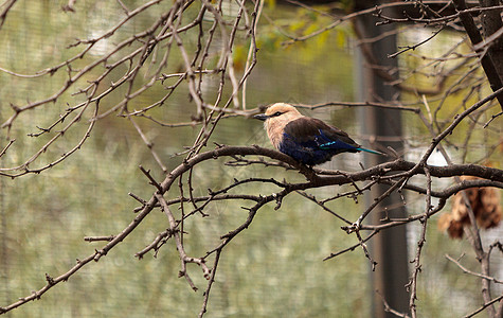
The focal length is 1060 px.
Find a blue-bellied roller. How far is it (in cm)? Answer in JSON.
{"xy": [306, 136], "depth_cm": 200.0}
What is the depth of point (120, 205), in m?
2.306
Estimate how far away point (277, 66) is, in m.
2.555
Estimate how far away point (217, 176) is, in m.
2.412
